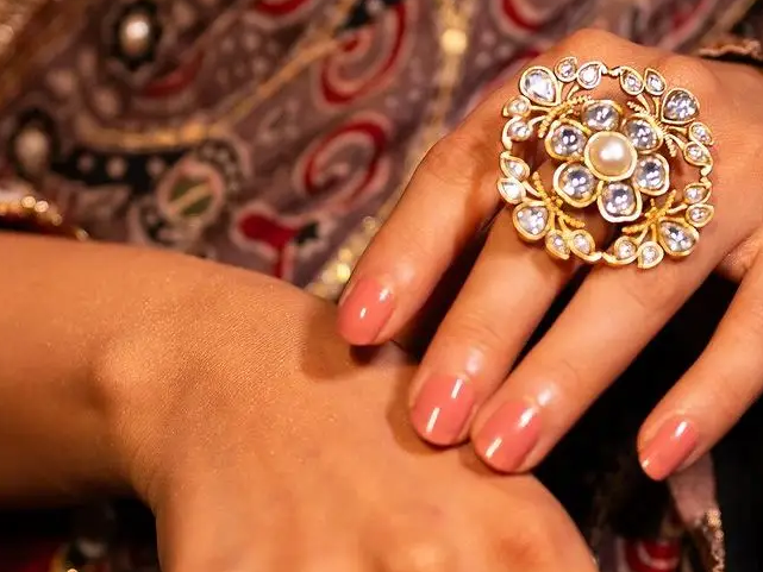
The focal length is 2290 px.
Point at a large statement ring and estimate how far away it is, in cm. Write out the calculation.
Pixel: (606, 165)
Edges: (510, 101), (701, 227)
Span in the image = sqrt((701 - 510)^2 + (227 - 101)^2) = 229 px
Actual span: about 4.6 cm
Depth = focal length * actual span / span in the image = 2290 * 4.6 / 229 = 46.0 cm
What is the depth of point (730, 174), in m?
0.47
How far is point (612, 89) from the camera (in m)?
0.47
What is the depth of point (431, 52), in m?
0.58
